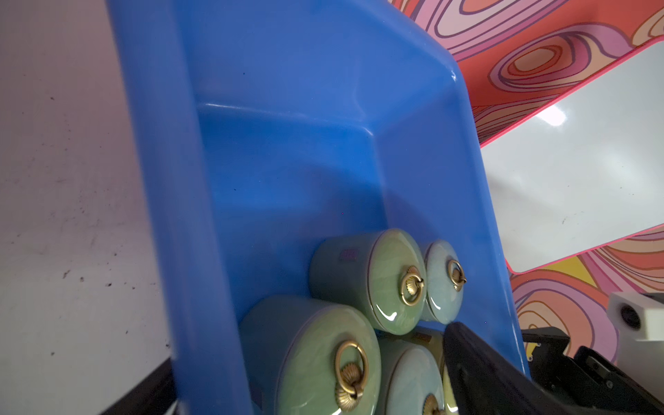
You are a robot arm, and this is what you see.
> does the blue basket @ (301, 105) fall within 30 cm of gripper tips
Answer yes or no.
yes
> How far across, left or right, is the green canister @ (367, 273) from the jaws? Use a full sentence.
Laterally, the green canister @ (367, 273) lies away from the gripper tips by 2.6 cm to the right.
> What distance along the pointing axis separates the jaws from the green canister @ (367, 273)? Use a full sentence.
In the gripper's forward direction, the gap from the tips to the green canister @ (367, 273) measures 7.0 cm.
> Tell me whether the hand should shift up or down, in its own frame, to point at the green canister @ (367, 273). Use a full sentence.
In the gripper's own frame, the vertical direction toward the green canister @ (367, 273) is down.
